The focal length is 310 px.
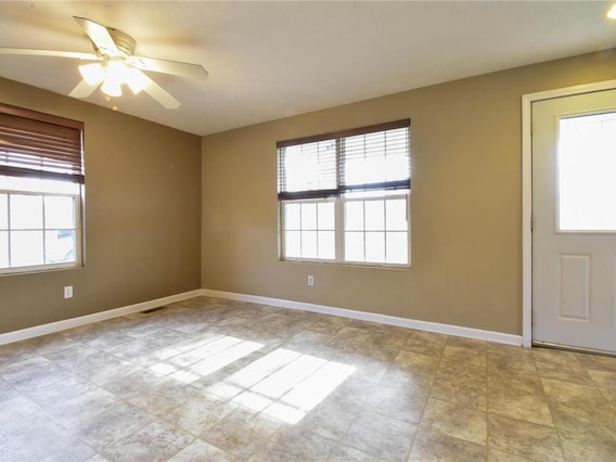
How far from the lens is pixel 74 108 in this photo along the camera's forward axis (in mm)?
3428

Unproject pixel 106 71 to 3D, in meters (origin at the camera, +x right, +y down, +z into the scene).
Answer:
(-1.48, -1.17, 2.24)

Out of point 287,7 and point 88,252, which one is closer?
point 287,7

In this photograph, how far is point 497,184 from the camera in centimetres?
297

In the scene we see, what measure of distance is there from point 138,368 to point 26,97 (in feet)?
9.66

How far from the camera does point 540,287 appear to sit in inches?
112

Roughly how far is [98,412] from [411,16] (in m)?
3.29

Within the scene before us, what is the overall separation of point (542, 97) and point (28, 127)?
499 centimetres

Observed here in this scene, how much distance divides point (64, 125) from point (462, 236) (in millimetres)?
4421

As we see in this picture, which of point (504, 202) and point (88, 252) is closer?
point (504, 202)

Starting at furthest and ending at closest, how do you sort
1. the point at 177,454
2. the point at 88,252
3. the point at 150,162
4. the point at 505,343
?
the point at 150,162 > the point at 88,252 > the point at 505,343 > the point at 177,454

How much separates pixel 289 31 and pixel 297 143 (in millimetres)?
1807

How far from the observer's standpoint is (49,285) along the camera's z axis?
3.26 metres

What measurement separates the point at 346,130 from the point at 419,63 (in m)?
1.11

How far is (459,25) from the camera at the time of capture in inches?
88.8

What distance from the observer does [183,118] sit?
4.12 meters

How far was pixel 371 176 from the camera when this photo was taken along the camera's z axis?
11.8ft

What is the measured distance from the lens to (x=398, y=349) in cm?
279

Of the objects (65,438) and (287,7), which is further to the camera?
(287,7)

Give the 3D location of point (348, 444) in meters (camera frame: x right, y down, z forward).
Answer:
(0.21, 1.12, 1.62)

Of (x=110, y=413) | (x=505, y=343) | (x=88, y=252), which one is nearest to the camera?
(x=110, y=413)

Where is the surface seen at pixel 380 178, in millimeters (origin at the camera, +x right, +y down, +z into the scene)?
(828, -604, 3551)

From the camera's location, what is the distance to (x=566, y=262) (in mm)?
2756
